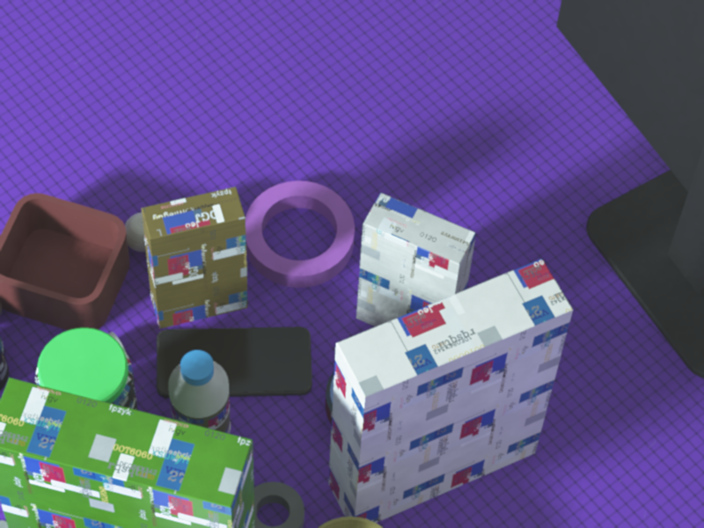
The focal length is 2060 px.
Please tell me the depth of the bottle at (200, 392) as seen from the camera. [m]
around 1.88 meters
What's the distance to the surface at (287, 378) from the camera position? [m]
around 2.00 meters
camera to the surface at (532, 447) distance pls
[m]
around 1.96 meters
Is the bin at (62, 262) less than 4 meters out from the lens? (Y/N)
Y
